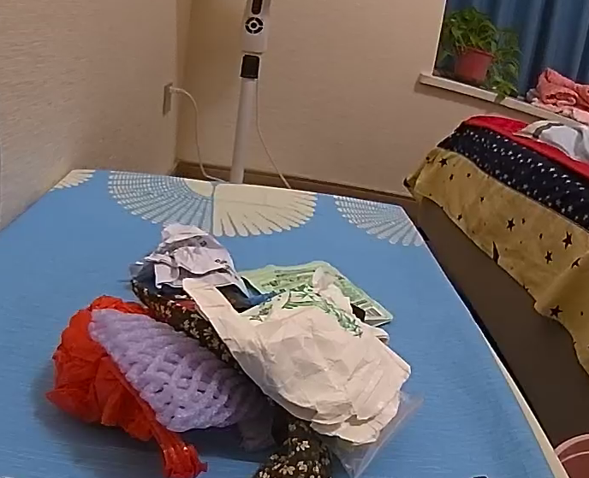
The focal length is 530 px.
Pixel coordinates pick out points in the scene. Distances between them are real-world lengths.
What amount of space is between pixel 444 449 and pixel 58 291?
1.039 feet

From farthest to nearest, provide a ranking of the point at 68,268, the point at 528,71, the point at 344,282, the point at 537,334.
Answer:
1. the point at 528,71
2. the point at 537,334
3. the point at 344,282
4. the point at 68,268

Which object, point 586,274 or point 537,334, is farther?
point 537,334

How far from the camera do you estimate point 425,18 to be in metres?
1.579

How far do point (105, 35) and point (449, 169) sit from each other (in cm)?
83.2

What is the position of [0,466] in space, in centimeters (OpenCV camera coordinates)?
(-15.5, 11.5, 22.7)

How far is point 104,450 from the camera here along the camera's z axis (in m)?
0.258

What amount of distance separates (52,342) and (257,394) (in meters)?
0.159

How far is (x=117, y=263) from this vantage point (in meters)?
0.463

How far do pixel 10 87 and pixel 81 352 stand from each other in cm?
32.8

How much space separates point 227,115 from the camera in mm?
1667

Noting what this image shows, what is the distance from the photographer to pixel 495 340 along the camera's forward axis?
0.869 metres

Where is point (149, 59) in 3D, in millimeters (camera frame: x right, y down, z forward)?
(-307, -407, 1093)

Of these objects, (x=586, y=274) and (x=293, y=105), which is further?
(x=293, y=105)

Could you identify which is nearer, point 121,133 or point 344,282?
point 344,282

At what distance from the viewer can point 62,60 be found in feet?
1.914

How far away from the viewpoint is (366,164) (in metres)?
1.765

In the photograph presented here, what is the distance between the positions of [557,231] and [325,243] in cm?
39.8

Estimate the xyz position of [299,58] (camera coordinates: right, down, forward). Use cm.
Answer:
(2.3, -57.3, 160.3)

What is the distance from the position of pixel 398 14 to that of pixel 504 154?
809mm

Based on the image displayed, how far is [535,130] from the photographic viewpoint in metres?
0.967

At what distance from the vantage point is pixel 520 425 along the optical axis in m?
0.326

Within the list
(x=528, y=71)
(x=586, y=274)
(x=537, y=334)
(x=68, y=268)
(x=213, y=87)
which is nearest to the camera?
(x=68, y=268)
